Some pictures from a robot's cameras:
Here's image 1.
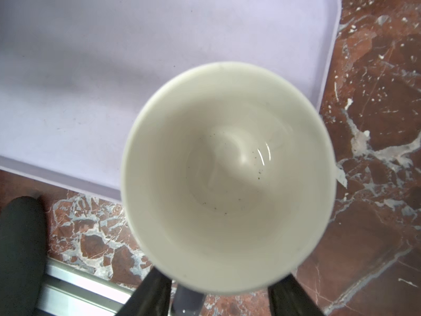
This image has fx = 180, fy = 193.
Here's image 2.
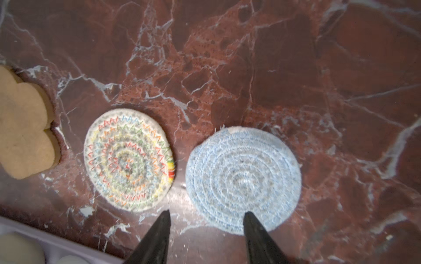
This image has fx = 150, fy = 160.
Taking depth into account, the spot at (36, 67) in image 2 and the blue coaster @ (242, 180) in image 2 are 249 millimetres apart.
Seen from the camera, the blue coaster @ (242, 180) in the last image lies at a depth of 143 millimetres.
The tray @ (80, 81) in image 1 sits 171 millimetres from the camera.
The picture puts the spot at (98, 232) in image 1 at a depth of 167 millimetres.
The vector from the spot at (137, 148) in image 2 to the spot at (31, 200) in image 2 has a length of 188 millimetres.
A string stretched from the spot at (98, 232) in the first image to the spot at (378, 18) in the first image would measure 312 millimetres.
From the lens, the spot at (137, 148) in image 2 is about 155 millimetres away.
